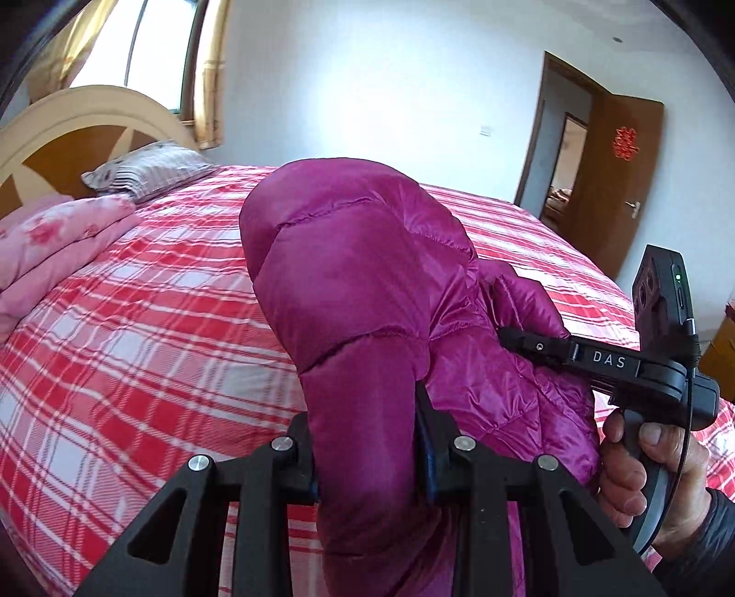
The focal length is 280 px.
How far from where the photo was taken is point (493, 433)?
12.6 cm

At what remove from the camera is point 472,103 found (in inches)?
63.91

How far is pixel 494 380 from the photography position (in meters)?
0.137

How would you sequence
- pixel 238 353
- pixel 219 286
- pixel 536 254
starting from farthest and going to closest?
pixel 536 254 → pixel 219 286 → pixel 238 353

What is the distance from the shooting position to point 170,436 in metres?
0.171

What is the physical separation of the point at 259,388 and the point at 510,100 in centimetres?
254.5

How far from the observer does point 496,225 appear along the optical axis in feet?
2.652

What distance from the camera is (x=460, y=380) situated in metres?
0.132

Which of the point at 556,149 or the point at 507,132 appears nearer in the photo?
the point at 507,132

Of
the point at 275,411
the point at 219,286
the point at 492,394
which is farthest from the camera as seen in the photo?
the point at 219,286

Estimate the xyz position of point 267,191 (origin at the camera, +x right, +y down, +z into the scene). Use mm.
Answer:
(-43, -52, 104)

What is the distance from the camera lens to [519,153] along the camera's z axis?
1838 millimetres

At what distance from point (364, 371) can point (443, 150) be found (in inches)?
90.44

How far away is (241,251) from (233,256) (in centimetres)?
2.0

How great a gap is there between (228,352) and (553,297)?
0.550 meters

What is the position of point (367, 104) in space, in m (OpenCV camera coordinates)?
(-0.020, -1.572, 1.675)

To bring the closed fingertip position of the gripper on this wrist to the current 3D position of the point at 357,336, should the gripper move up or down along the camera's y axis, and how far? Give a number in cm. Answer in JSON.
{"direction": "up", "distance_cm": 2.9}

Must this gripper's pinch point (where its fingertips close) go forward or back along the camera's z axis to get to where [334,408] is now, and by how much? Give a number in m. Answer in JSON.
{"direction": "back", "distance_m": 0.049}

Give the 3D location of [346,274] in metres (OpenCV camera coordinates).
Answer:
(-0.008, -0.014, 0.091)

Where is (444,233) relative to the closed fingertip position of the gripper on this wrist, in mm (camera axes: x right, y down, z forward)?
(50, -90, 48)

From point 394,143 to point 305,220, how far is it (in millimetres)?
2190

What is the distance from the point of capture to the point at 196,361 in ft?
0.780

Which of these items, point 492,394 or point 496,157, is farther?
point 496,157

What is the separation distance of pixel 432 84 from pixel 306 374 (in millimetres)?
2346

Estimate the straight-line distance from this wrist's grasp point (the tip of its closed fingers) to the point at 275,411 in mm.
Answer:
124

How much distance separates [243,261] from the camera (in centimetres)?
40.9

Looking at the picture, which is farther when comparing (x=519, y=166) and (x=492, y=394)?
(x=519, y=166)
